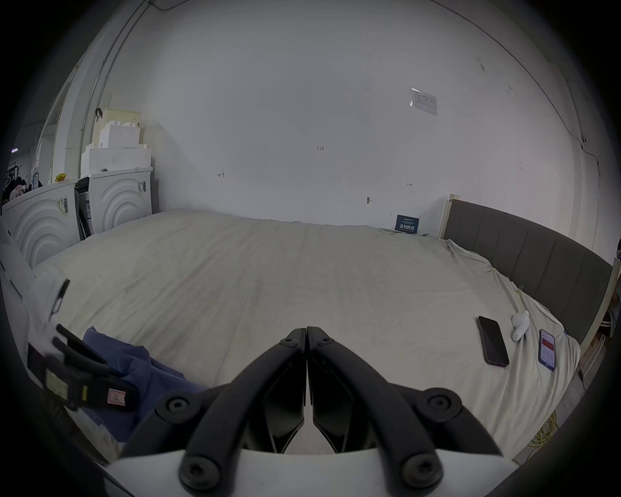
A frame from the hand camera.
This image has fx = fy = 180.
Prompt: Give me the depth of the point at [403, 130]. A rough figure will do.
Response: 37 in.

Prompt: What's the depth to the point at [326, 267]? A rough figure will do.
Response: 21 in.

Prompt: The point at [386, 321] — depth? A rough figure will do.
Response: 13 in.

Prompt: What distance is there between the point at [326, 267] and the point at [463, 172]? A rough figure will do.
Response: 52 in.

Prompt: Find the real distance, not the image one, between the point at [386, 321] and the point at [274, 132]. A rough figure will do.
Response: 45 in.

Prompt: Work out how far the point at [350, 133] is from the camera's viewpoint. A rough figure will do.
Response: 38 in.

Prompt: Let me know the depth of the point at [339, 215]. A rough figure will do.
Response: 45 in.

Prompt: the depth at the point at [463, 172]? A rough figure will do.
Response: 39 in.

